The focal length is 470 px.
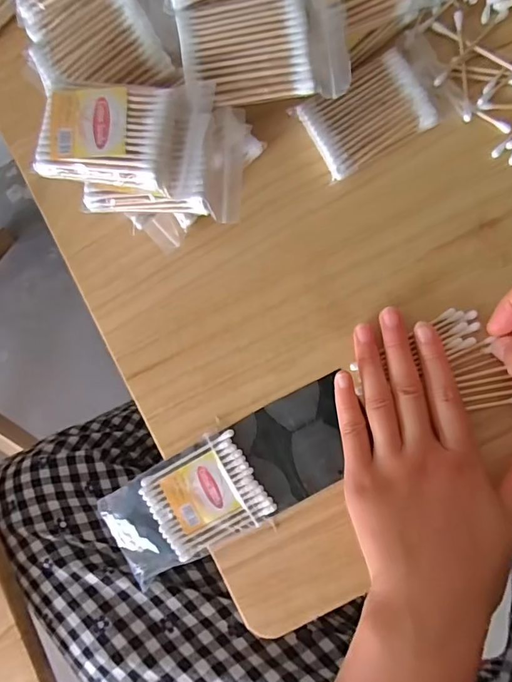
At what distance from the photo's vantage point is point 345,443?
0.911 ft

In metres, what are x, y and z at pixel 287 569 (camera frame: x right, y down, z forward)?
(0.020, 0.143, 0.294)

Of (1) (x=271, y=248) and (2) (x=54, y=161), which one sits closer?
(2) (x=54, y=161)

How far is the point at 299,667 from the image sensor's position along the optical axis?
0.30 meters

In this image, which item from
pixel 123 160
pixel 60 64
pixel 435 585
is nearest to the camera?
pixel 435 585

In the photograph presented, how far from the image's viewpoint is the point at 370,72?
29.7 centimetres

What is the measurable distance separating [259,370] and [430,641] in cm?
16.7

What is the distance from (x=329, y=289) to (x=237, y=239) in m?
0.07

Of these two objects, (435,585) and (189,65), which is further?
(189,65)

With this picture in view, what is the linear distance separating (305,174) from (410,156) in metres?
0.07

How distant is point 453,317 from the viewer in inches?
11.31

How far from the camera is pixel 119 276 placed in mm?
328

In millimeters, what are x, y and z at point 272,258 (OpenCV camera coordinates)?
(11, -54, 310)

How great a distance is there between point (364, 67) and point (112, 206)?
18.2 centimetres

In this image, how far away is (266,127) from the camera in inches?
12.38

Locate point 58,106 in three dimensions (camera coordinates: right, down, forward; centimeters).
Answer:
(-10.6, -12.6, 25.3)

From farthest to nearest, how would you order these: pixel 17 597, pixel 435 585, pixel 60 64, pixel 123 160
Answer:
pixel 17 597
pixel 60 64
pixel 123 160
pixel 435 585

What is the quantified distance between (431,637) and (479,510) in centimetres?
6.7

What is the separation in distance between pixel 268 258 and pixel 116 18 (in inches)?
6.40

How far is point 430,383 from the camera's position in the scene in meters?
0.28

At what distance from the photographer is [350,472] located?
0.27 metres

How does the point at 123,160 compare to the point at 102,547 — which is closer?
the point at 123,160

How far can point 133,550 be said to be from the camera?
0.31 metres
